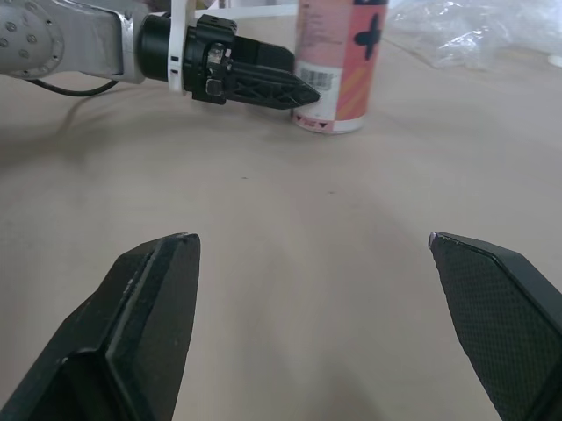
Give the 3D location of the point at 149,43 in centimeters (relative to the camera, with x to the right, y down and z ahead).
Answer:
(-9.8, -12.5, 25.6)

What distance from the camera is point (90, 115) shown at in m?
0.315

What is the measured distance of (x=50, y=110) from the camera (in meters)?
0.316

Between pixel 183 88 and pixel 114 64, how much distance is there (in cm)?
5.3

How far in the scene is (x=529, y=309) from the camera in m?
0.063

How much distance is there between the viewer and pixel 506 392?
0.068 m

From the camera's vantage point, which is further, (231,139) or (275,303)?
(231,139)

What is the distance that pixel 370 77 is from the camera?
11.13 inches

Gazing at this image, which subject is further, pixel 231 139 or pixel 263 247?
pixel 231 139

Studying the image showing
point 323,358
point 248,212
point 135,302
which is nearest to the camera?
point 135,302

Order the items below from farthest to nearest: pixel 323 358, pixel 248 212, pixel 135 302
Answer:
pixel 248 212 → pixel 323 358 → pixel 135 302

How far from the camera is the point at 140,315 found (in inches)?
2.37

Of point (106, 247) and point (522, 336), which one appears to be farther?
point (106, 247)

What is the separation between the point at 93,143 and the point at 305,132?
176 mm

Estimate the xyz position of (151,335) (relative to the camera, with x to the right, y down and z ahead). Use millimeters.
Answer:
(-23, 22, 62)

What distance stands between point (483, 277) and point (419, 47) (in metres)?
0.487

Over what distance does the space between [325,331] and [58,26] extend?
0.866ft

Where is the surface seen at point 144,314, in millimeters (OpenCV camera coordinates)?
(-24, 18, 61)

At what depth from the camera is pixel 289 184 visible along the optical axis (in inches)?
9.60

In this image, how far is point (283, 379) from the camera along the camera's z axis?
0.134 metres

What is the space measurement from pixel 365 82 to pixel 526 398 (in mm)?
259

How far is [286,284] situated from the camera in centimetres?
17.3

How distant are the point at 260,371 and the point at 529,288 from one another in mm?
102
